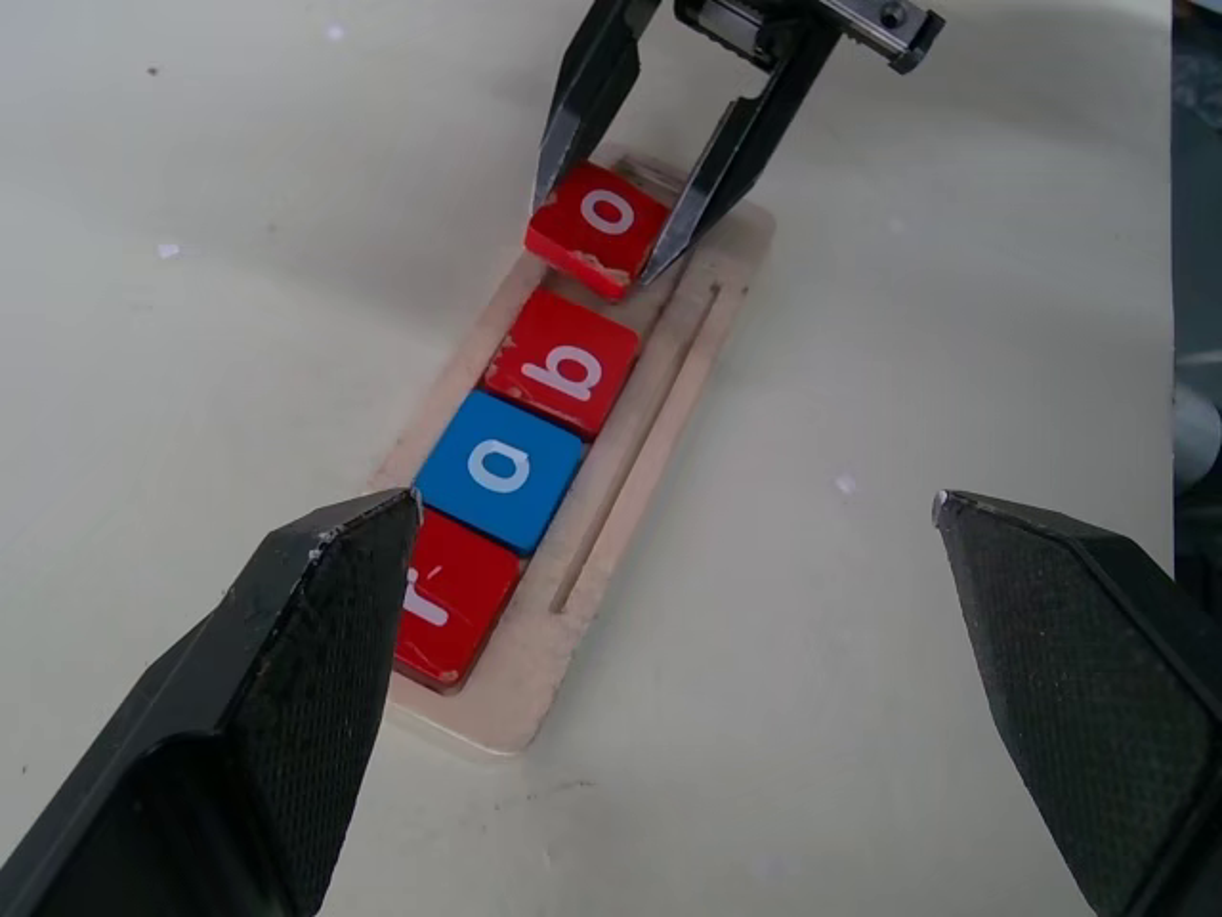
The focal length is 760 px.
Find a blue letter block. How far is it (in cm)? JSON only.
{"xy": [499, 472], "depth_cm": 17.7}
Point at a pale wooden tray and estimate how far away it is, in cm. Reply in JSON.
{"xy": [684, 310], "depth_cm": 20.9}
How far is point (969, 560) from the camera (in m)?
0.095
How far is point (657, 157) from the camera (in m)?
0.230
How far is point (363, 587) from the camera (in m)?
0.082
